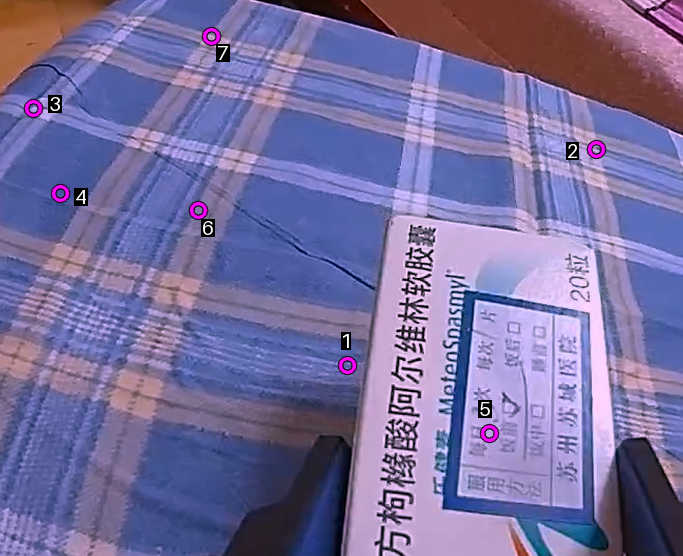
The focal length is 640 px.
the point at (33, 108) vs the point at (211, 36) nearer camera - The point at (33, 108).
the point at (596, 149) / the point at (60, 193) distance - 9.7 in.
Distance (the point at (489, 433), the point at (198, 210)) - 5.4 in.
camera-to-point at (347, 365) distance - 7.2 in.
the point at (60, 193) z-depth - 8.2 in.
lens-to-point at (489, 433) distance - 4.4 in.
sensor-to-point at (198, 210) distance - 8.5 in.
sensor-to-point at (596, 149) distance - 11.7 in.
